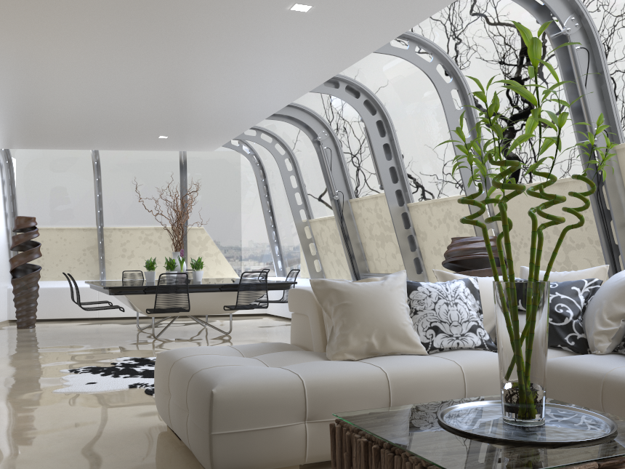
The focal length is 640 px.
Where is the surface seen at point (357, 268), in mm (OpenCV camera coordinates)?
(661, 507, 9550)

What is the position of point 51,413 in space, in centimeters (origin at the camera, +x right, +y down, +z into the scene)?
(-180, 123, 439)

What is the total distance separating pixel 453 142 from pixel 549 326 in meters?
3.12

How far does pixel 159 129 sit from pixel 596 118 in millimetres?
5838

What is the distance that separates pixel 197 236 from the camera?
40.4ft

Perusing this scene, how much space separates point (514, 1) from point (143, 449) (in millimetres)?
4151

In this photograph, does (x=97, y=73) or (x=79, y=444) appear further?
(x=97, y=73)

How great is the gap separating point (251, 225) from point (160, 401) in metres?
8.76

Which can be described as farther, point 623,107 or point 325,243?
point 325,243

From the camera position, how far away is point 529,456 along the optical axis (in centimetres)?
195

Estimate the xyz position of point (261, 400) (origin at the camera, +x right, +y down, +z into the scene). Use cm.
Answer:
(-23, 76, 294)

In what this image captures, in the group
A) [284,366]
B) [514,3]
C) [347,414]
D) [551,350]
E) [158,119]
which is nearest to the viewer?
[347,414]

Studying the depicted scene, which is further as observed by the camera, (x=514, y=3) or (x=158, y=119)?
(x=158, y=119)

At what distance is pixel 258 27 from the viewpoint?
5191mm

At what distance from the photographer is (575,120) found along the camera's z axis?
5201 millimetres

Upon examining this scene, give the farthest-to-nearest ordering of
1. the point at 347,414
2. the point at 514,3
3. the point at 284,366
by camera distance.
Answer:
the point at 514,3, the point at 284,366, the point at 347,414

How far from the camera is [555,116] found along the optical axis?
228cm

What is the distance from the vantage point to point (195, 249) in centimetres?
1236

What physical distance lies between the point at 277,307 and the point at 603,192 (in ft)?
23.5

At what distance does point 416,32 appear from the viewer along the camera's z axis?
633 cm

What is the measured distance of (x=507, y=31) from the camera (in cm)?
578

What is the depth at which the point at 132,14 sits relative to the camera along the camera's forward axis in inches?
192

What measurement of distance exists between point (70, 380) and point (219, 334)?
364cm
